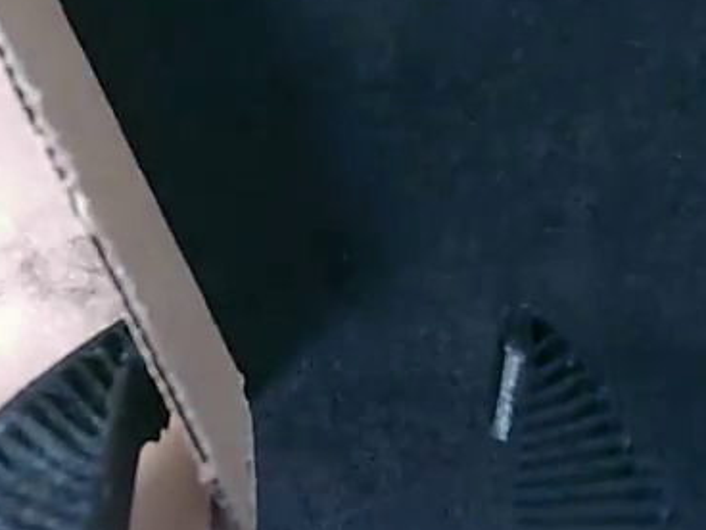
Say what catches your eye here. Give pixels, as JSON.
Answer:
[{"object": "box wall", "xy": [85, 185]}]

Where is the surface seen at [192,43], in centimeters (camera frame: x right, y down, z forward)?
(-2.4, -3.3, 12.8)

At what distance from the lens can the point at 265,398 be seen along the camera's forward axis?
5.76 inches

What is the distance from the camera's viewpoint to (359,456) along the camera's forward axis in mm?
151

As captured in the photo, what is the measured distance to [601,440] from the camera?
0.349 feet

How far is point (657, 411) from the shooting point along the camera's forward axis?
0.152 meters

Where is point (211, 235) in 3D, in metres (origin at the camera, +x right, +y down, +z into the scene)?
(-0.022, -0.005, 0.137)

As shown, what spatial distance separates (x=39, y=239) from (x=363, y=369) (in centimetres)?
5.8

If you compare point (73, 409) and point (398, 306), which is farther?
point (398, 306)

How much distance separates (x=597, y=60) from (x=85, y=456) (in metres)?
0.091

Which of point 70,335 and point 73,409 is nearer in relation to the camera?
point 73,409

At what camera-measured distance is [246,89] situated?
5.14 inches

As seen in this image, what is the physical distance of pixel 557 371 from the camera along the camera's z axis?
118 millimetres

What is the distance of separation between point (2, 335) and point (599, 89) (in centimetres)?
10.1

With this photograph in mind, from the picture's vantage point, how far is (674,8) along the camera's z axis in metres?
0.131

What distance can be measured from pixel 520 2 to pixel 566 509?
0.071 metres

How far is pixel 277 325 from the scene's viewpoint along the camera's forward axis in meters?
0.143

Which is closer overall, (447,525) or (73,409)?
(73,409)
